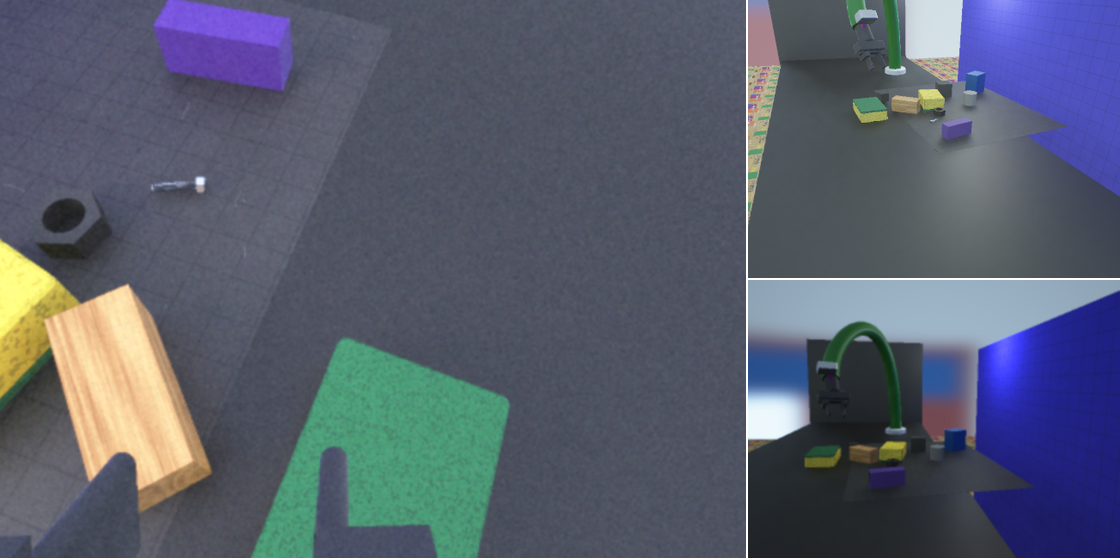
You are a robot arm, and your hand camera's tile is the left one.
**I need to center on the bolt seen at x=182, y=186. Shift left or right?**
Left.

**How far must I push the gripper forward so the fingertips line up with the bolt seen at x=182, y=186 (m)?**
0.191 m.

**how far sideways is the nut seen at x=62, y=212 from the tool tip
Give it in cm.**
Left 12.4 cm.

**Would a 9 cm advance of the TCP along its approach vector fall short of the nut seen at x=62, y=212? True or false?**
True.

